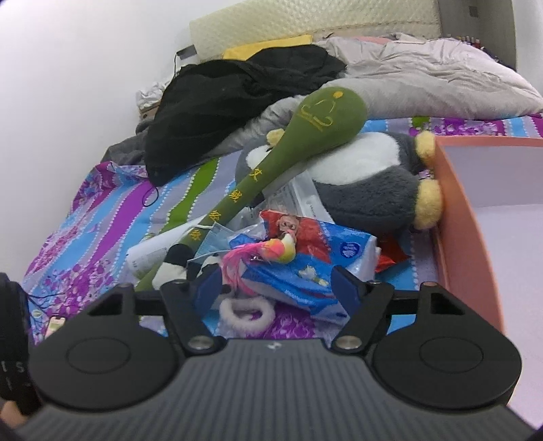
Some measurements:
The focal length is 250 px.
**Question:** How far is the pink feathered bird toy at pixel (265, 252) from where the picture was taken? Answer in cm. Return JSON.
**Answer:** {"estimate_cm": 24.2}

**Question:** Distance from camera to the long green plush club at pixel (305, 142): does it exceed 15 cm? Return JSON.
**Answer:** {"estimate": true}

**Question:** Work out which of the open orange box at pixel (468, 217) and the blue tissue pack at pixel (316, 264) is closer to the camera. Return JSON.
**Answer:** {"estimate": "open orange box"}

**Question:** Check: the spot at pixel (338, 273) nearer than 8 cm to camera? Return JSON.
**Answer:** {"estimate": false}

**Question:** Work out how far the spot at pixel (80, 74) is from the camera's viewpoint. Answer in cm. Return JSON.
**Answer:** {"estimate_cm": 104.2}

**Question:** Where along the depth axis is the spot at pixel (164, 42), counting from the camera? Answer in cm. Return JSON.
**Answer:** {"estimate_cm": 160.8}

